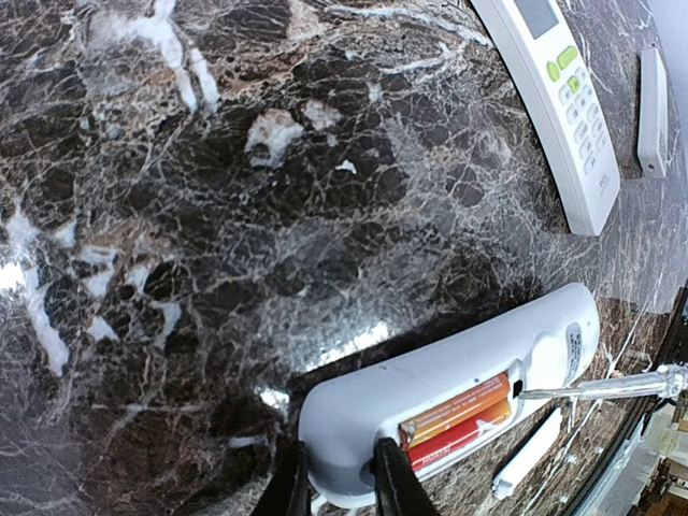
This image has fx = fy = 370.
Q: Which border of the frame, right or left, lies nearest the white remote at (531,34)?
A: right
Q: With x growing to the right, is centre_x minus the white remote's x greater than zero?
A: no
